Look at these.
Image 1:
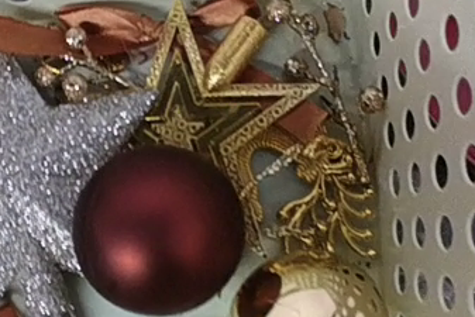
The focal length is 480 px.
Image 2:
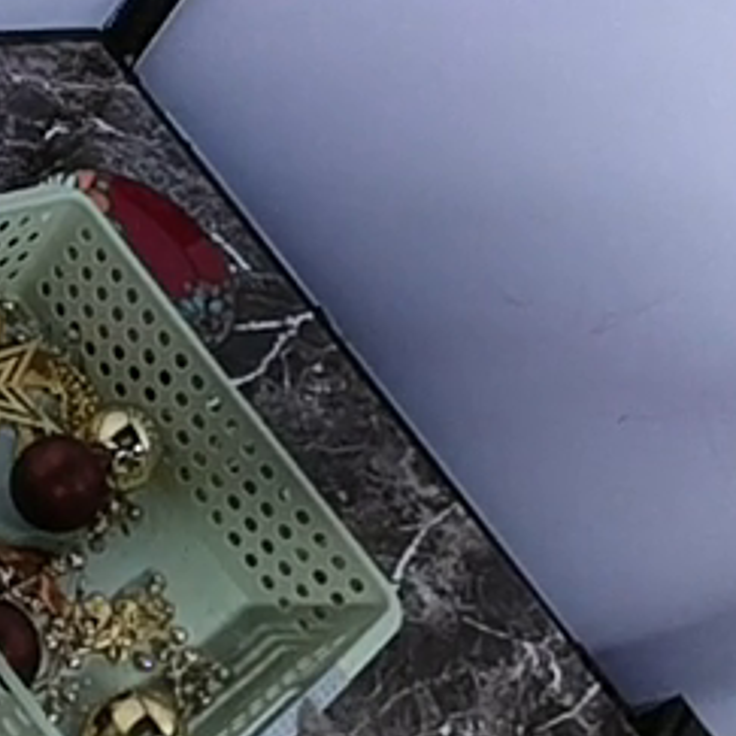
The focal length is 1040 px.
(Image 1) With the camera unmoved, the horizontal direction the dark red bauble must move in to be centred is right.
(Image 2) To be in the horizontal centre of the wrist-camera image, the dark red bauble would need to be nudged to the right.
